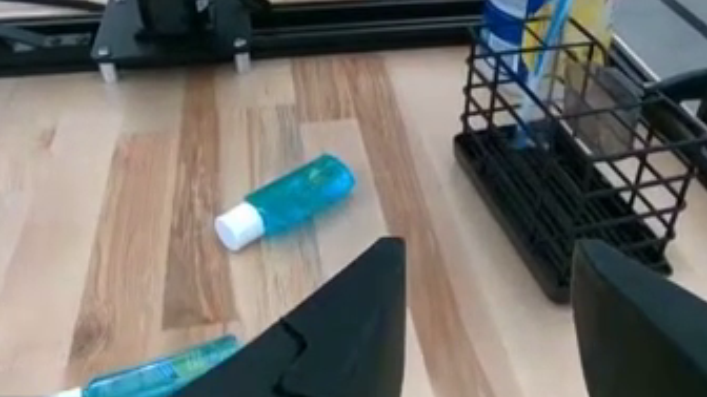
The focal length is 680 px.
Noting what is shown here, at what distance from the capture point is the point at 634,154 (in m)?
0.34

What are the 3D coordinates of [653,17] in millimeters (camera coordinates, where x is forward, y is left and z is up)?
(2695, -1257, 757)

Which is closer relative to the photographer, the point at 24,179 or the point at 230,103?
the point at 24,179

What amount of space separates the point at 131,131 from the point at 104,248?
0.410 ft

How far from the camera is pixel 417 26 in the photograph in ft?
2.02

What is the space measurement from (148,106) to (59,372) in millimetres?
245

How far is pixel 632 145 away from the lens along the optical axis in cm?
38.7

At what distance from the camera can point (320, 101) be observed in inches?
21.60

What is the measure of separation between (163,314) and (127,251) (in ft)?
0.19

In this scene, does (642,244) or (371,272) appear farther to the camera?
(642,244)

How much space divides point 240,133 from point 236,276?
0.14 metres

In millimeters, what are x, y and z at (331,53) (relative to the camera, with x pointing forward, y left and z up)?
(609, 18, 130)

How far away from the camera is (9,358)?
36.5cm

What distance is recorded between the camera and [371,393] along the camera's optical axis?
7.8 centimetres

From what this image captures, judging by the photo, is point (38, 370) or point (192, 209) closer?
point (38, 370)

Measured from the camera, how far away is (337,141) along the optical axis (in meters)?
0.51

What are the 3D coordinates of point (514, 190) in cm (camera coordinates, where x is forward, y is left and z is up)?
(43.2, -10.4, 0.6)

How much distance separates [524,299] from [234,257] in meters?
0.17

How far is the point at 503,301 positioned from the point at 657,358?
32.1cm

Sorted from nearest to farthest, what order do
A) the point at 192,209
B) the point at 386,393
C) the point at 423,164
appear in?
the point at 386,393 → the point at 192,209 → the point at 423,164

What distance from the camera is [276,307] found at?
386mm

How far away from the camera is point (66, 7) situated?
0.67m

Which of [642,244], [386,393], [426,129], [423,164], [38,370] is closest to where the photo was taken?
[386,393]
